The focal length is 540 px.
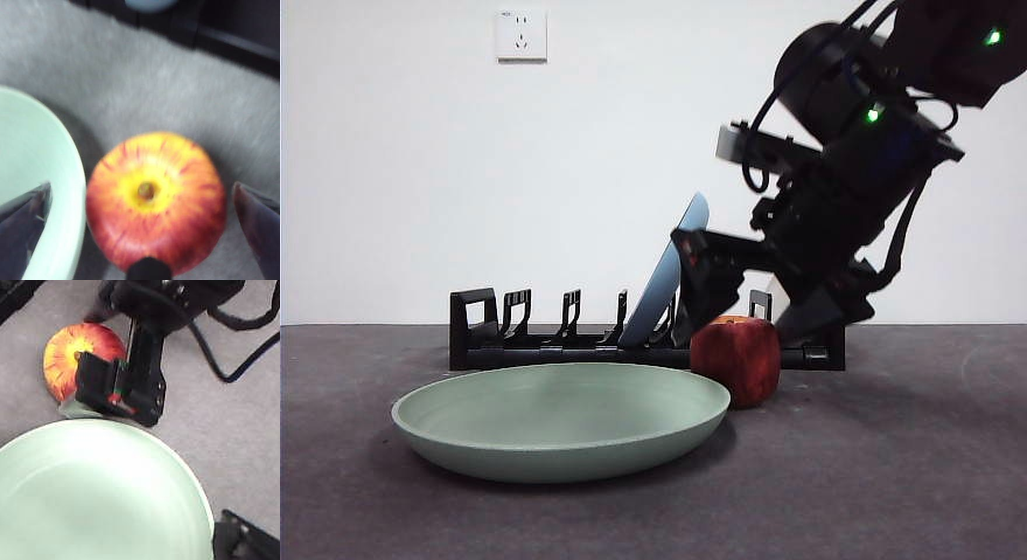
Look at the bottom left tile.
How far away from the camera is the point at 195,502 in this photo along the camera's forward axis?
403 mm

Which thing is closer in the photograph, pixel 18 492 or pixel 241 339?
pixel 18 492

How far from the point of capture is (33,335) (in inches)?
20.56

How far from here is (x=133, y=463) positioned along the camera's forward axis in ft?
1.411

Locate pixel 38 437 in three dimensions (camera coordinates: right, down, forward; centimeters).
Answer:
(-8.2, 1.4, 43.5)

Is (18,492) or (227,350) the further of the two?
(227,350)

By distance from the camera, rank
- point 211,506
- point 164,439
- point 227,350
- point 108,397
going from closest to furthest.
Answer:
point 108,397 → point 211,506 → point 164,439 → point 227,350

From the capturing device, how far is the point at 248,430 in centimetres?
44.7

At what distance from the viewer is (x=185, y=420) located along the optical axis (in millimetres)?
458

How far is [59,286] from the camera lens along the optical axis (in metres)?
0.550

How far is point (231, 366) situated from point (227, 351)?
0.017 metres

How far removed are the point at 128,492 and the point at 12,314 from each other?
231 mm

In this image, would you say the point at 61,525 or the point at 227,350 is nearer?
the point at 61,525

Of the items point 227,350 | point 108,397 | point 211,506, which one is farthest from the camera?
point 227,350

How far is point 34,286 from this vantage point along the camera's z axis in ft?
1.787

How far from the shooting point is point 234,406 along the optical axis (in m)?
0.459

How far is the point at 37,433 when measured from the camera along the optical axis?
1.426 feet

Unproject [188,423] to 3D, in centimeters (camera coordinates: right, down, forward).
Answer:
(4.0, 0.2, 45.7)

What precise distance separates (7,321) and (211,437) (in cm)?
23.7

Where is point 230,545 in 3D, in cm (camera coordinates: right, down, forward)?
(2.0, 2.8, 12.4)

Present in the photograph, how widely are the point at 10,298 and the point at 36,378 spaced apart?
3.65 inches

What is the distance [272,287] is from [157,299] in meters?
0.217

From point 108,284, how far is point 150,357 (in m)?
0.059
